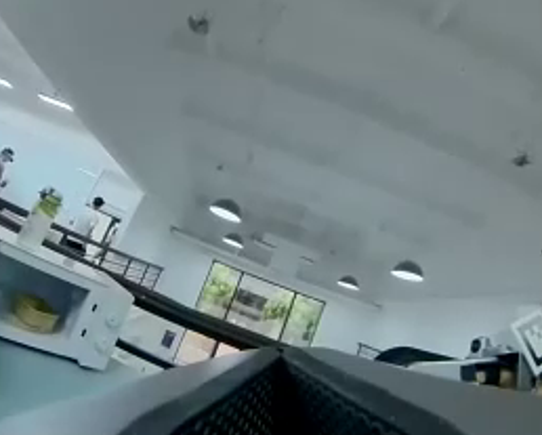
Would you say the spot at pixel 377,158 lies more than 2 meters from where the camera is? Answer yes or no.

yes

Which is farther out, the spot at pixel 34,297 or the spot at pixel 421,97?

the spot at pixel 421,97

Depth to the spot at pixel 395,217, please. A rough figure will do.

approx. 5.4 meters

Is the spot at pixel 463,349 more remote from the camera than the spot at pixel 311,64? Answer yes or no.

yes

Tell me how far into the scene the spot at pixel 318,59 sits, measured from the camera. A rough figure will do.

approx. 3.1 meters

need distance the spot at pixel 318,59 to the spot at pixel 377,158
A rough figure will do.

approx. 1.7 meters

